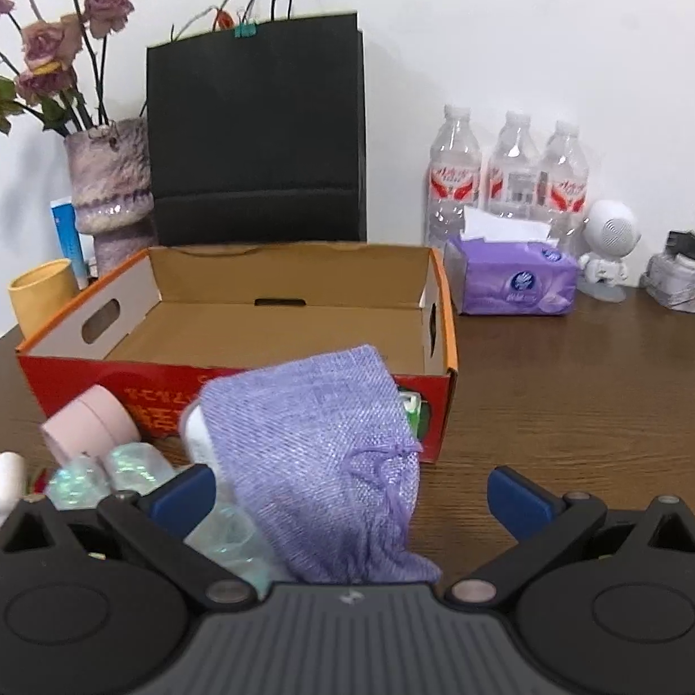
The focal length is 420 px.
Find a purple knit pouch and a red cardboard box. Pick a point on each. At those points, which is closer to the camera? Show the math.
Purple knit pouch: at (322, 469), depth ≈ 17.6 cm
Red cardboard box: at (262, 324), depth ≈ 42.5 cm
Compare the depths: 17.6 < 42.5
Closer: purple knit pouch
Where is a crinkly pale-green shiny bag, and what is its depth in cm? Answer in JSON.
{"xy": [127, 466], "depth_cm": 17.3}
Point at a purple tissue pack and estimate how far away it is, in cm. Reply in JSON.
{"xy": [515, 281], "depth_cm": 41.3}
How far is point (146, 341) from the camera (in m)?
0.40
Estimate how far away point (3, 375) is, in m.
0.36
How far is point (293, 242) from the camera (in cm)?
42.9
